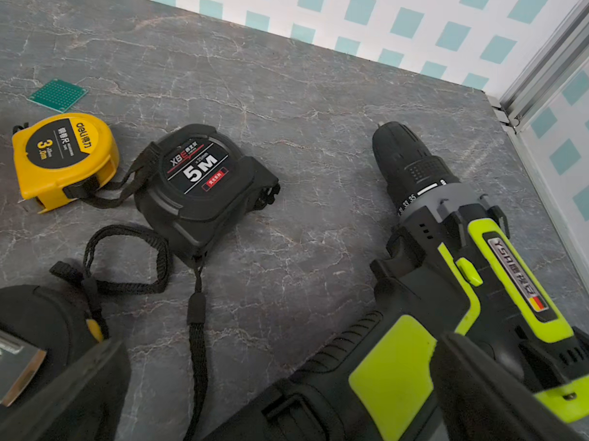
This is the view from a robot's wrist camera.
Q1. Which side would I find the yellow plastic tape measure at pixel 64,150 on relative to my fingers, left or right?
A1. left

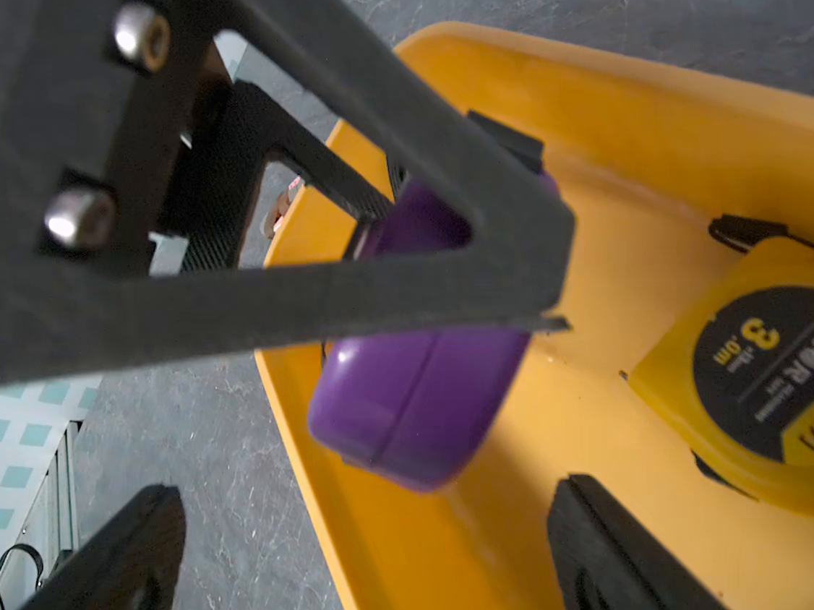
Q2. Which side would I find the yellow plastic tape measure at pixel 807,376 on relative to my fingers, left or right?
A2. right

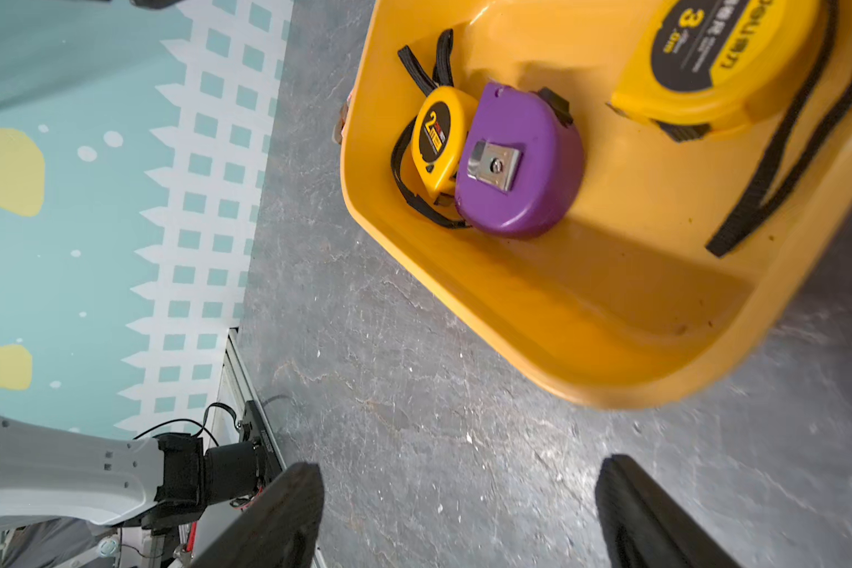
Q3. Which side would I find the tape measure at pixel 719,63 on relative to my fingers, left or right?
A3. right

